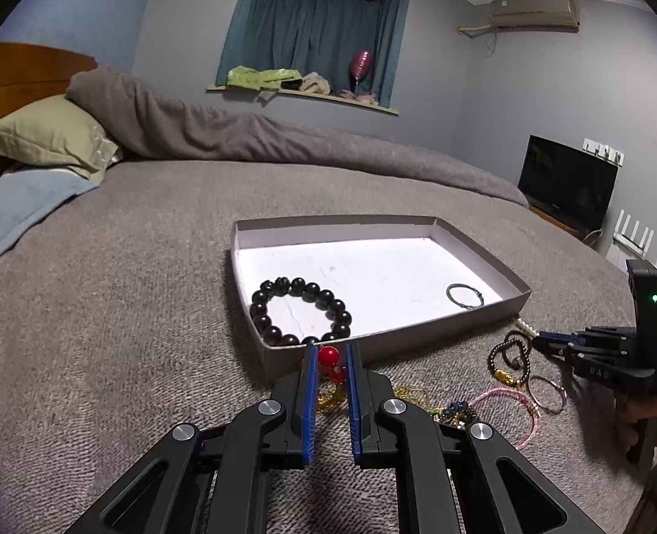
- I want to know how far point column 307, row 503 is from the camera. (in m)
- 0.098 metres
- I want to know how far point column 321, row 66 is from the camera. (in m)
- 2.341 metres
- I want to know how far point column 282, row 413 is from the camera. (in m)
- 0.071 metres
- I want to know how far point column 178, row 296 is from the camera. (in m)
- 0.224 metres
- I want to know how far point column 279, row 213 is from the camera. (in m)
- 0.436 metres
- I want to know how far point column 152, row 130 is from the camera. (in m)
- 0.672 metres
